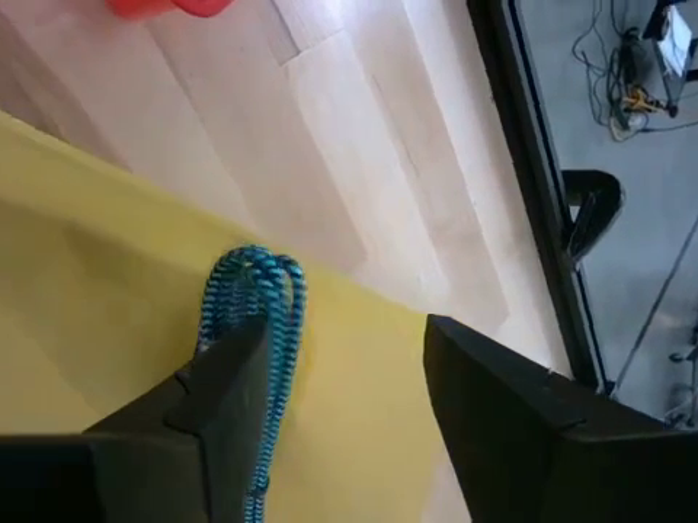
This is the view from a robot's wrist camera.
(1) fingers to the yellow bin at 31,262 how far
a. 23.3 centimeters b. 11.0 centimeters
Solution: b.
